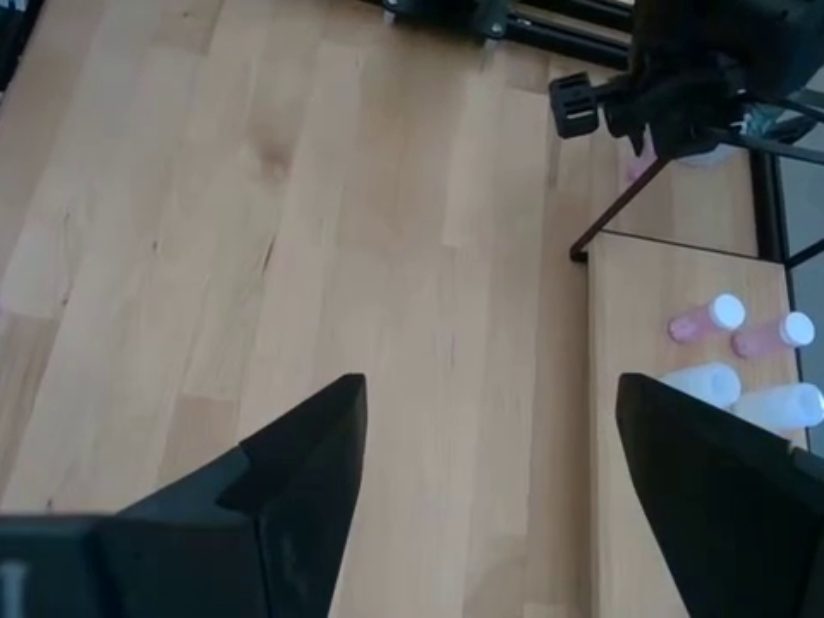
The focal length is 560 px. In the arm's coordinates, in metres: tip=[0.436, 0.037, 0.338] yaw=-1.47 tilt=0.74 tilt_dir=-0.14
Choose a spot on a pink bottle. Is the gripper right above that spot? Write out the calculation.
Pink bottle: pixel (716, 316)
Where the gripper would land: (346, 479)
Gap right in the picture: about 0.264 m
Gap up in the picture: about 0.115 m
Picture right, in the arm's axes = (cos(yaw), sin(yaw)) = (cos(-1.47), sin(-1.47)) = (0.101, -0.995)
Picture up, in the arm's axes = (-sin(yaw), cos(yaw)) = (0.995, 0.101)
Move = gap right * picture right + gap up * picture up = 0.264 * (0.101, -0.995) + 0.115 * (0.995, 0.101) = (0.141, -0.251) m
Target = tip + move = (0.436, 0.037) + (0.141, -0.251) = (0.577, -0.214) m
Distance to move = sqrt(0.141^2 + (-0.251)^2) = 0.288 m
Lined up (within 0.02 m)? 0.288 >= 0.02, so no
